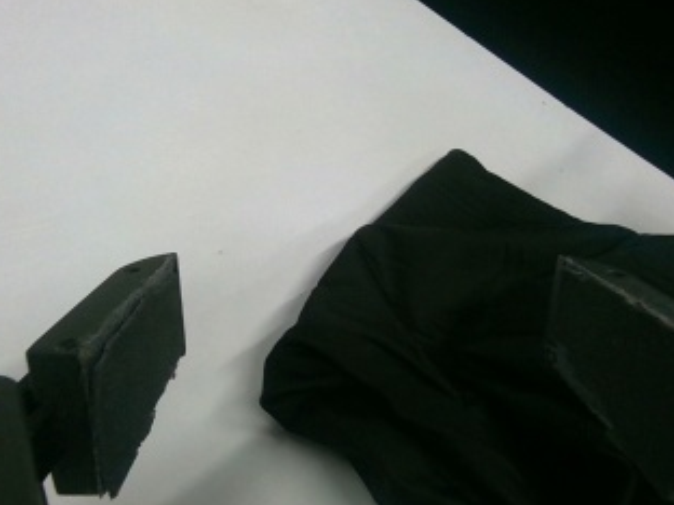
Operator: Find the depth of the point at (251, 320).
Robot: roughly 0.172 meters
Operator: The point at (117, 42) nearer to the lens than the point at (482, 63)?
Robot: yep
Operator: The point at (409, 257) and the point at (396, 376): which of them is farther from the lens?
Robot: the point at (409, 257)
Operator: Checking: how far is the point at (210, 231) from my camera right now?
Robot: roughly 0.193 meters
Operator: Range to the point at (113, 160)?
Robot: roughly 0.200 meters
